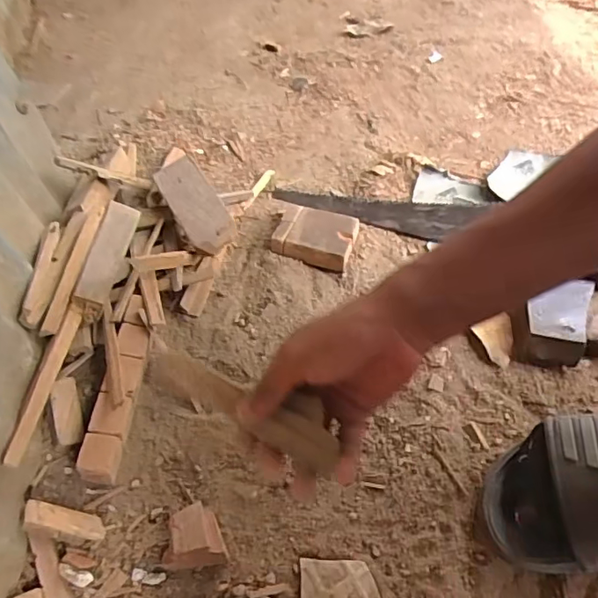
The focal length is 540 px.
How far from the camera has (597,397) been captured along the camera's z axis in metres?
0.499

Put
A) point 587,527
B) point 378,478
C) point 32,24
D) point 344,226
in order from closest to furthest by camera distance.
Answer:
point 587,527 → point 378,478 → point 344,226 → point 32,24

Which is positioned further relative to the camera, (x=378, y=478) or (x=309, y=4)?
(x=309, y=4)

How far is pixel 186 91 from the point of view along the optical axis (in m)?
0.905

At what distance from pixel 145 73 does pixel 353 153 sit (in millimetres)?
443

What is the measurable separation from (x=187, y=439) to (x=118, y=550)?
0.111m

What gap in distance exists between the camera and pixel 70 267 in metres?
0.549

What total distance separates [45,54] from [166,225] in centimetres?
62.1

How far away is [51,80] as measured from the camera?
96.7cm

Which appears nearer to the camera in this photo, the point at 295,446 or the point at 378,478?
the point at 295,446

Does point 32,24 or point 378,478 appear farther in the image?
point 32,24

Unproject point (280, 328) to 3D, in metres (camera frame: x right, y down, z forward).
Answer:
(-0.020, 0.032, 0.580)

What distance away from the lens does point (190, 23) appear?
104.0 centimetres

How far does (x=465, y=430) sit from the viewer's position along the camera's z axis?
496 millimetres

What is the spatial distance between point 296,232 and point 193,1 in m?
0.705

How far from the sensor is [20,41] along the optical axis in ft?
3.360

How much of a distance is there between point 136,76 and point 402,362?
0.825 m

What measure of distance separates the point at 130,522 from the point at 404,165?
552 millimetres

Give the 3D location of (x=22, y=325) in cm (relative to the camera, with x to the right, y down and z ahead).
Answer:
(-26.2, 2.5, 50.8)

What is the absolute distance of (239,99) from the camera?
874mm

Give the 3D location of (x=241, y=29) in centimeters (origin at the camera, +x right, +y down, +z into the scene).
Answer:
(-11.1, -52.2, 103.7)

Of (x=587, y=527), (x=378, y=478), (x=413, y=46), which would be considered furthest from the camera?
(x=413, y=46)

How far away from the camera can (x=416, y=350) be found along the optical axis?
0.320m
